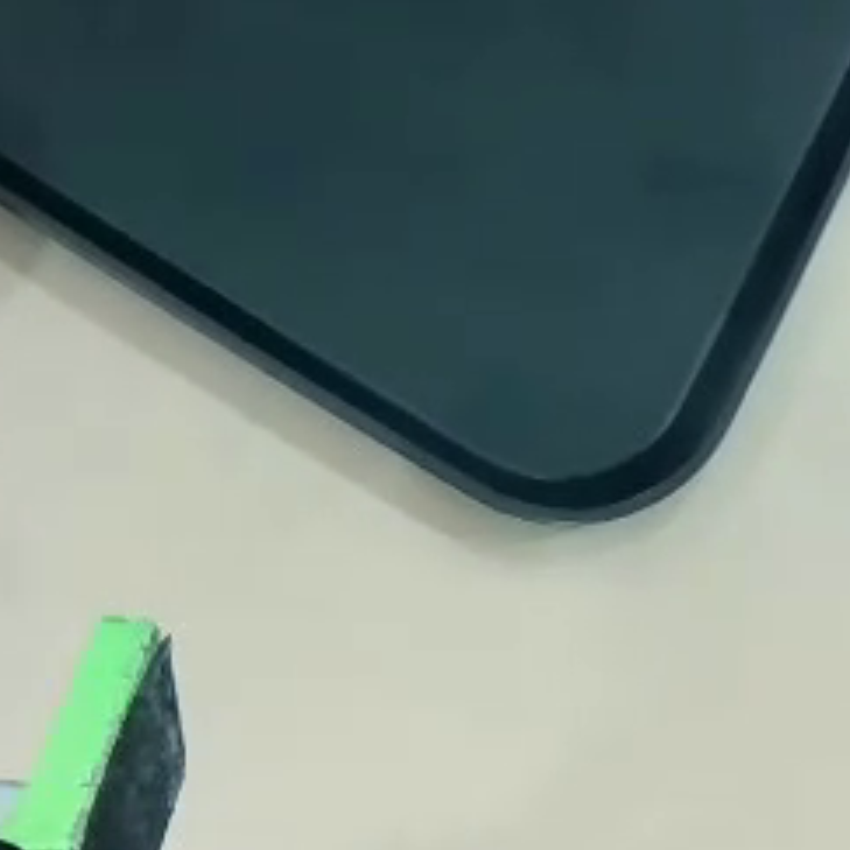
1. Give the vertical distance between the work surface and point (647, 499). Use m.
0.017m
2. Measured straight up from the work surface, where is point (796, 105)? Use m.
0.000m
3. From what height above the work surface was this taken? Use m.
0.372m
